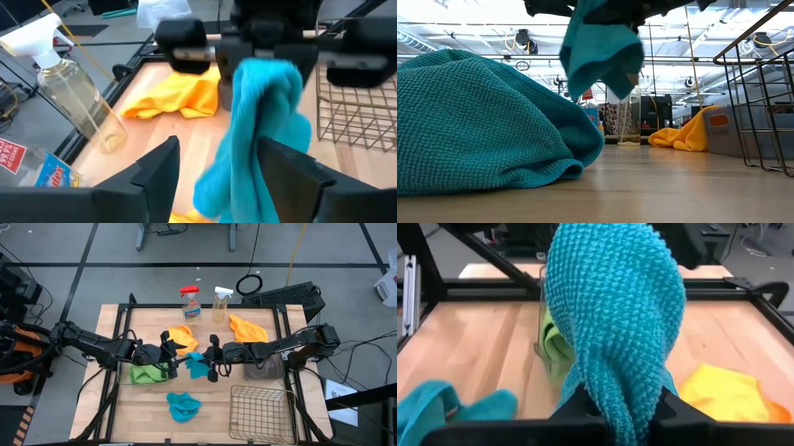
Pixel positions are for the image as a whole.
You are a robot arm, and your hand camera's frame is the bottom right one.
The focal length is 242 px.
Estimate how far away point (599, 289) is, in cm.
6.2
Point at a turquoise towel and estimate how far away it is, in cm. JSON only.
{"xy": [618, 394], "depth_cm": 6.1}
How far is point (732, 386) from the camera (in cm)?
34.5
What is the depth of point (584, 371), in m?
0.063
